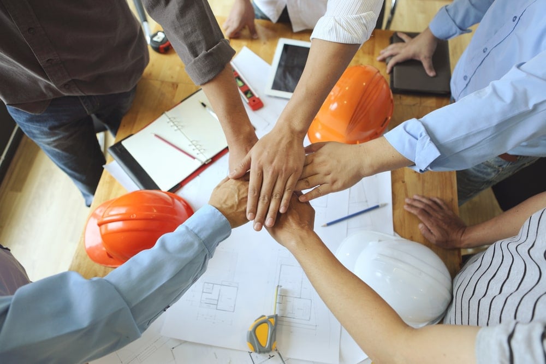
Give me the range from the camera to the black notebook cover at (417,74).
1316 mm
Give me the range from the camera to the orange hard hat at (132,225).
966 mm
Give me the range from the camera to the yellow tape measure at (263,331).
958 mm
Give me the range from the camera to the white hard hat at (399,274).
933 mm
